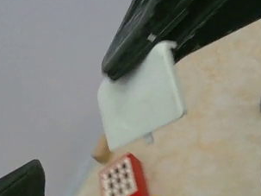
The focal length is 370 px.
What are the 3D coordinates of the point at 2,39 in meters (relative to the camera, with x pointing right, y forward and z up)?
(-0.205, 0.625, 0.094)

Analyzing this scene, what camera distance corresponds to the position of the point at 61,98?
2.262 feet

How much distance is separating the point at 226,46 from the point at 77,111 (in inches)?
11.98

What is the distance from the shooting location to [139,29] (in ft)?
0.495

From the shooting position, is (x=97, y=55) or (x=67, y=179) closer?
(x=67, y=179)

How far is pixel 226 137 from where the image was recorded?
0.533m

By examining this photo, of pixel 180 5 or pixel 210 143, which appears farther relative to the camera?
pixel 210 143

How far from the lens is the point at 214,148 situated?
534 mm

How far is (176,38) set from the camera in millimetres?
156

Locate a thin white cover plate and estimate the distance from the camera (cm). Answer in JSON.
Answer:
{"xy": [142, 96], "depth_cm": 15.7}

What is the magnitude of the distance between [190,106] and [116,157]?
0.161 metres

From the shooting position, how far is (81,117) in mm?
715

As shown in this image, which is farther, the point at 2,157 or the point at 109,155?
the point at 109,155

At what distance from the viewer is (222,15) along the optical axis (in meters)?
0.153

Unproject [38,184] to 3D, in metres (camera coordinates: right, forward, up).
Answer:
(-0.033, 0.137, -0.032)

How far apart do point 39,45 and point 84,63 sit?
95 millimetres

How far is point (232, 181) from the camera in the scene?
1.555 ft

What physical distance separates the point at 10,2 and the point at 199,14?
54.8 cm
